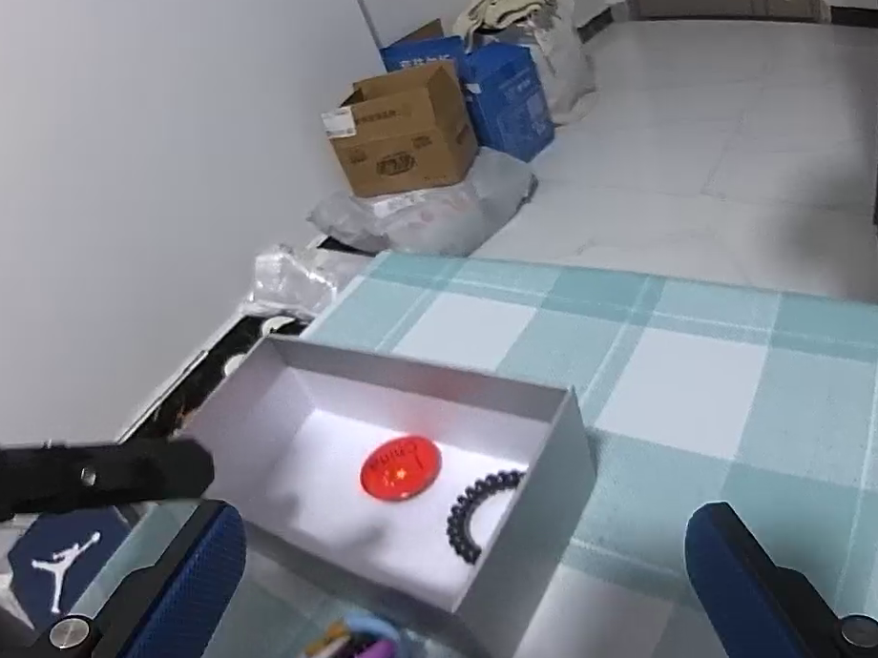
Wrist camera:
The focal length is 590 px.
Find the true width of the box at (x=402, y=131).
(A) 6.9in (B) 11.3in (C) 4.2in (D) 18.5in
(B) 11.3in

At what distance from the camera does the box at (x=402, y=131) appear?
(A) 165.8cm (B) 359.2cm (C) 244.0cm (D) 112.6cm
(D) 112.6cm

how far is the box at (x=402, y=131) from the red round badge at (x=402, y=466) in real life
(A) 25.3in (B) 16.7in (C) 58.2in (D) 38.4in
(D) 38.4in

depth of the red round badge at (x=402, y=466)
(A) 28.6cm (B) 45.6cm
(A) 28.6cm

